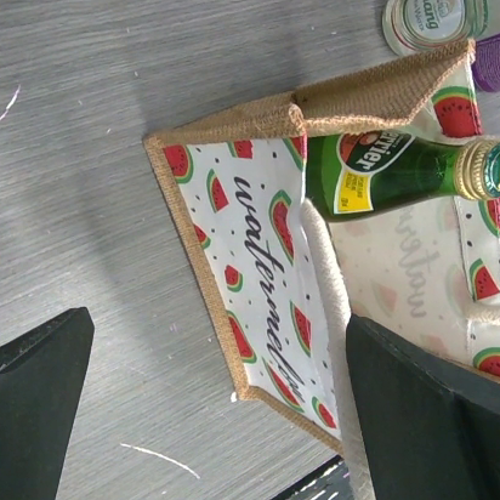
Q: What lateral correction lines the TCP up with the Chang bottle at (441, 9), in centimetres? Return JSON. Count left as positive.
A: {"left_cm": -16.2}
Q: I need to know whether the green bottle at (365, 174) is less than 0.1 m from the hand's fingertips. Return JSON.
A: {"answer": false}
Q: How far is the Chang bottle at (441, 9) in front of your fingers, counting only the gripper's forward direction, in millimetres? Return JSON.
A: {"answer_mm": 289}
